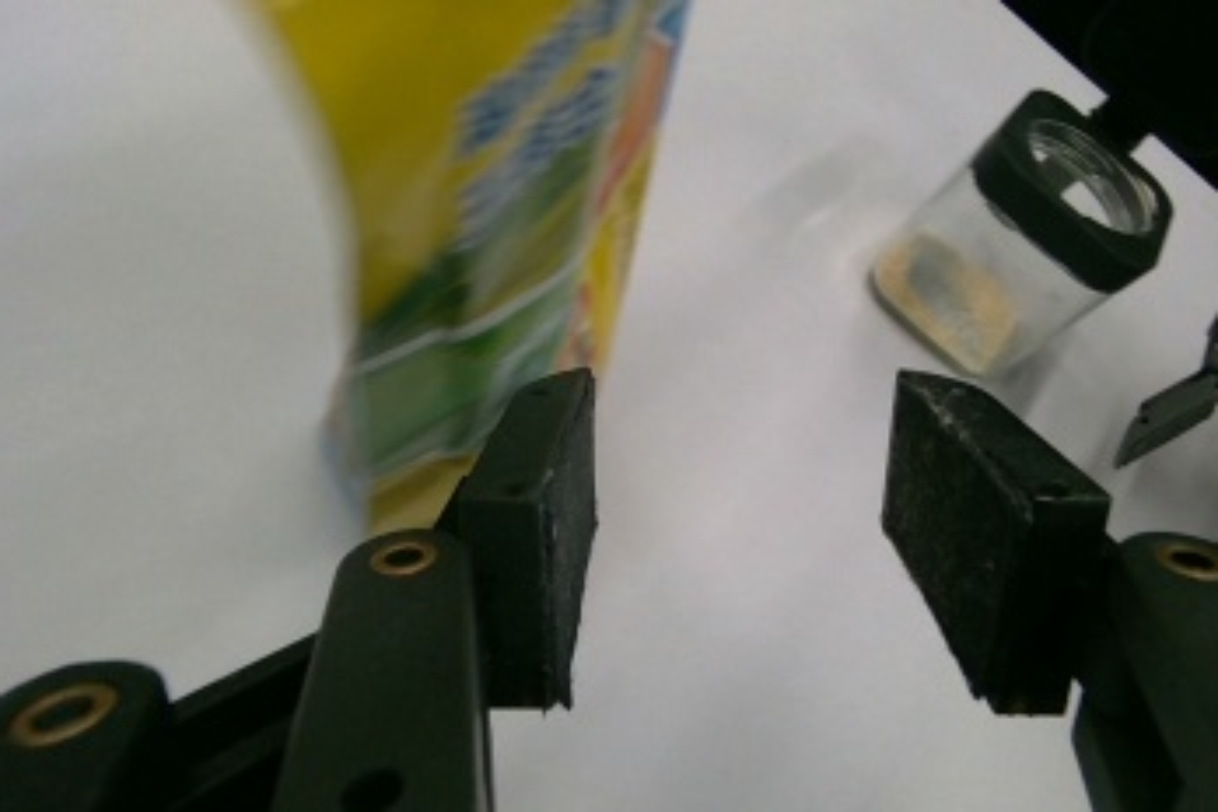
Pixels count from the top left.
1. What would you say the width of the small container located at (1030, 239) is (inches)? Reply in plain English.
The small container located at (1030, 239) has a width of 2.7 inches.
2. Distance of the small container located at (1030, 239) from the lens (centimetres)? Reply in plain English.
The depth of the small container located at (1030, 239) is 26.9 centimetres.
